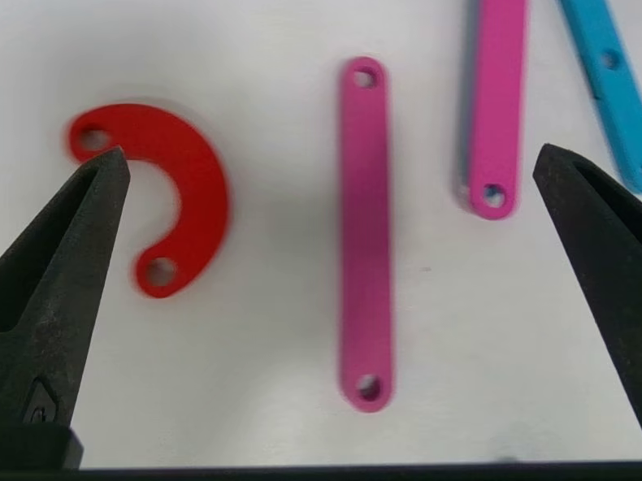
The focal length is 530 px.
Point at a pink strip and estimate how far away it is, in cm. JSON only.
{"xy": [365, 222], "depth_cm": 19.0}
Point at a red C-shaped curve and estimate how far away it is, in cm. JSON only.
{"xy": [180, 179], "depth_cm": 18.3}
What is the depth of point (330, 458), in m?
0.180
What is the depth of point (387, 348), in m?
0.184
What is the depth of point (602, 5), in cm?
22.8
